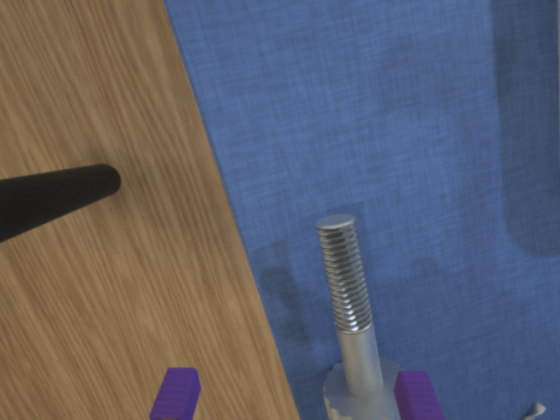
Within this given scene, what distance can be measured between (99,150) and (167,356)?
25.74 inches

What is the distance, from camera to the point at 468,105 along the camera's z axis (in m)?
0.179

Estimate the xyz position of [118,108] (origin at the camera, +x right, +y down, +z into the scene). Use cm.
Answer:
(-42.7, -26.9, 88.8)

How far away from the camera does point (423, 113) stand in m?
0.176

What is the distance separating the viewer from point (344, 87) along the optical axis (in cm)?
16.8

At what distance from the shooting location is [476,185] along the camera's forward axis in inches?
7.47

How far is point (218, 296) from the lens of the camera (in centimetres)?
103.2

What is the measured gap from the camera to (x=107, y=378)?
103.5 cm

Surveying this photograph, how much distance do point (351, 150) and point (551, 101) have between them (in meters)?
0.128

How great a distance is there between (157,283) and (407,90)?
3.201ft

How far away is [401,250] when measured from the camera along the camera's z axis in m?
0.191

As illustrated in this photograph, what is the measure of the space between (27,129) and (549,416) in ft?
3.682

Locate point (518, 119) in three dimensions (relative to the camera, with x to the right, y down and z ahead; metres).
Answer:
(0.141, -0.054, 0.185)

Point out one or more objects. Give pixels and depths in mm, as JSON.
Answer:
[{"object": "bolt", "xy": [353, 331], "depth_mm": 160}]

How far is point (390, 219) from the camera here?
0.186 m
